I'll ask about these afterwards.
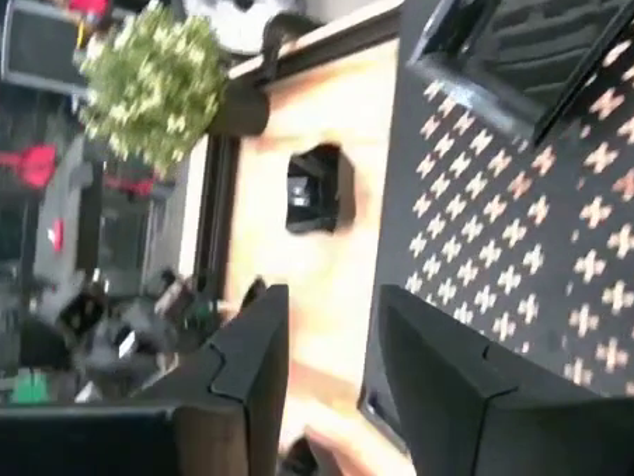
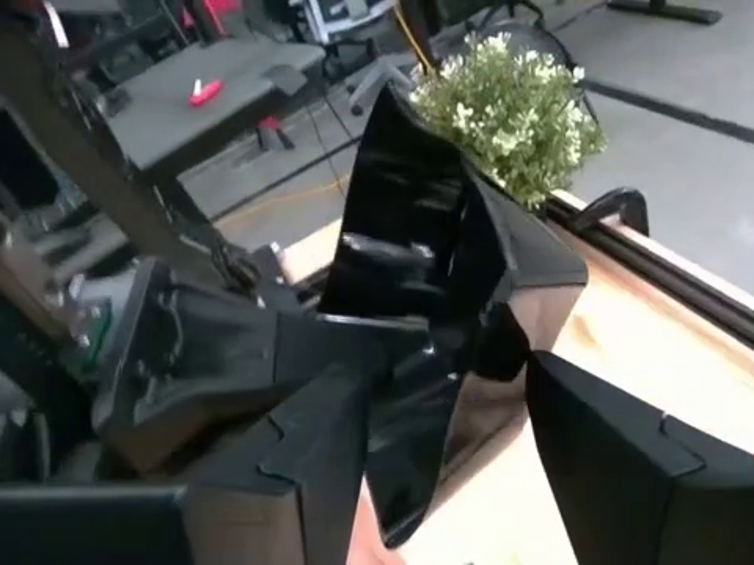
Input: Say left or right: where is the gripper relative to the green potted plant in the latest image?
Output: Left
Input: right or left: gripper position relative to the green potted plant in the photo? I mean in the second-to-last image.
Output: Right
